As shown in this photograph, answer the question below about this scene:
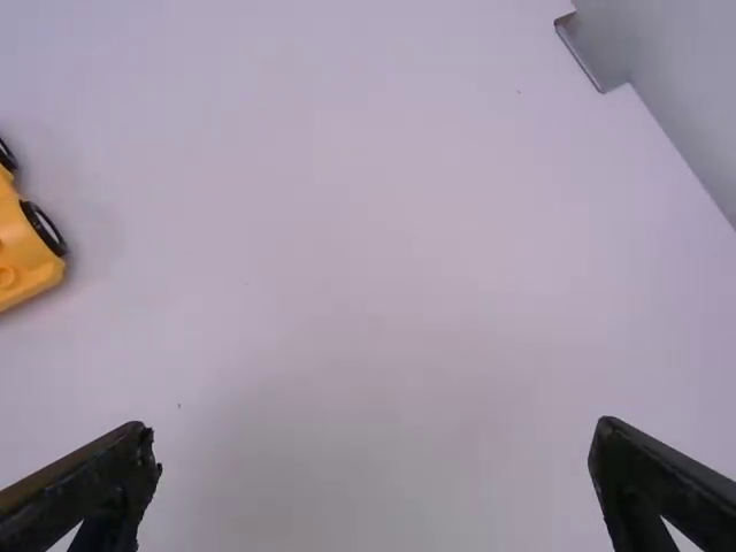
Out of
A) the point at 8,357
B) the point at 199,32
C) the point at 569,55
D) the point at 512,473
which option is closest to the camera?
the point at 8,357

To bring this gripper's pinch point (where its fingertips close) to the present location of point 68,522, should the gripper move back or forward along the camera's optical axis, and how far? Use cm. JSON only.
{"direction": "back", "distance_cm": 2.5}

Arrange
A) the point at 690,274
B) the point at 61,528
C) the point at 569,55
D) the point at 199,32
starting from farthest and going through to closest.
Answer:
the point at 569,55
the point at 690,274
the point at 199,32
the point at 61,528

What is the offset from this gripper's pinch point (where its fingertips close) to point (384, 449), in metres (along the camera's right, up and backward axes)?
(0.007, -0.047, -0.124)

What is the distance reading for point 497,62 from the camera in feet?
0.984

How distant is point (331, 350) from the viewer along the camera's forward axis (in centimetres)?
22.5

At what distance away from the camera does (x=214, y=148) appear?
0.238 meters

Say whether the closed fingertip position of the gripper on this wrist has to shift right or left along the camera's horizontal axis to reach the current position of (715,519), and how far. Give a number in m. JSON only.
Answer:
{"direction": "right", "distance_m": 0.047}

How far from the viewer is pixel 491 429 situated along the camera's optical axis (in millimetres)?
233

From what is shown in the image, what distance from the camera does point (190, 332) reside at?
0.212 m

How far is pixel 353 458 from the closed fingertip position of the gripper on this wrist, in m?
0.130

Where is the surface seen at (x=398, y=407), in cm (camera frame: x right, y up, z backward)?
(1.4, -6.3, -22.5)

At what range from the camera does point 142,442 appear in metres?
0.092

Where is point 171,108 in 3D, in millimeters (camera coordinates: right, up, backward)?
(-105, 92, -238)

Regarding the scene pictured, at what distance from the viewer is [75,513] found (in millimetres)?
71

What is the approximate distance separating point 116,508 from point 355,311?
0.516ft

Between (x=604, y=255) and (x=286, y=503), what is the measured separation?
9.07 inches

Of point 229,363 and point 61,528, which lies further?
point 229,363

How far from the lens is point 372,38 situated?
280 mm

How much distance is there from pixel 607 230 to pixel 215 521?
0.896 ft

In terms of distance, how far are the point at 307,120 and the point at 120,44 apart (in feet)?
0.351

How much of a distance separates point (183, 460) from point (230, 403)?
0.101 ft

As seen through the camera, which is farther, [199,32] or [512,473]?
[199,32]

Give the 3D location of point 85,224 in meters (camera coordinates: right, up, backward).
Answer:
(-0.135, 0.027, -0.213)

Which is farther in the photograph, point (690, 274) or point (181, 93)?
point (690, 274)

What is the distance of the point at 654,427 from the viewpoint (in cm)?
25.6

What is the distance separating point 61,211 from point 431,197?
0.189 m
